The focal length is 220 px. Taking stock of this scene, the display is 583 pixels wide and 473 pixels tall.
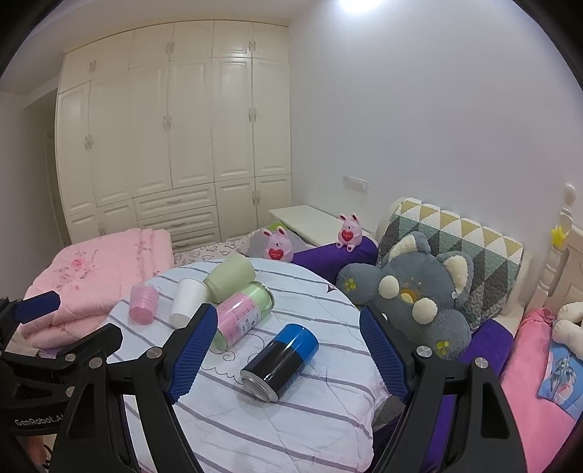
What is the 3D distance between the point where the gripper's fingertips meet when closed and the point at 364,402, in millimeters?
248

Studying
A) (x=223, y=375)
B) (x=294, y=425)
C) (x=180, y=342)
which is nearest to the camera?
(x=180, y=342)

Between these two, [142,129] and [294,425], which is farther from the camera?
[142,129]

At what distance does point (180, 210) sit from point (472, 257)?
2131 mm

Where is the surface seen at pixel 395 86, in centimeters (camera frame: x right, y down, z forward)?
(60.8, -91.8, 90.7)

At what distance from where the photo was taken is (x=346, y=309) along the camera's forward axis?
43.4 centimetres

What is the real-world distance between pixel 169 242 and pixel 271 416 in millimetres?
1439

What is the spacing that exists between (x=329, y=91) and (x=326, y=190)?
828 mm

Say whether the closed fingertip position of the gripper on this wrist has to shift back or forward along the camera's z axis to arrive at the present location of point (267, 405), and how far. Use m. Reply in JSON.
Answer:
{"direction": "forward", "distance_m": 0.122}

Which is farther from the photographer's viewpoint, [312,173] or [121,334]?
[312,173]

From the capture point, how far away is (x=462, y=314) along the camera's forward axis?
562 millimetres

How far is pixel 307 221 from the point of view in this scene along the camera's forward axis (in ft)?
5.45

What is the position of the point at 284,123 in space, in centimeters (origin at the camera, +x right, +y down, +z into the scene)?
(-2.3, -126.7, 199.7)

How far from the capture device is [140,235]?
1.32m

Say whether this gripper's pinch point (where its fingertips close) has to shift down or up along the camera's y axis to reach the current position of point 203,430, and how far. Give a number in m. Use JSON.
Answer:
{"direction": "down", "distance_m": 0.197}

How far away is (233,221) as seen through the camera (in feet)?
7.10

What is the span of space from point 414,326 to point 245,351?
0.61m

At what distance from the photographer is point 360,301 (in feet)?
2.85

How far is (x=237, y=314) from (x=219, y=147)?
189.0 cm

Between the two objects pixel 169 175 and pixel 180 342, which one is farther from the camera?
pixel 169 175

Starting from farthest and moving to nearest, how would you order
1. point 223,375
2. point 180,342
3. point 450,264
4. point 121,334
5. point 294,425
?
point 450,264 → point 223,375 → point 294,425 → point 121,334 → point 180,342

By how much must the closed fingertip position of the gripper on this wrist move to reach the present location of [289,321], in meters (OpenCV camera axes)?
(0.003, 0.098, 0.280)

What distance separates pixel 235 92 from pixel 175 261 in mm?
1589

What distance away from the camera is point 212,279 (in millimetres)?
442

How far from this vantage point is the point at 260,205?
7.333 ft

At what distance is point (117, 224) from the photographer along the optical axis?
1631 millimetres

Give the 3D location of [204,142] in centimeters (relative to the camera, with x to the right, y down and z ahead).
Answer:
(-74.1, -95.9, 175.6)
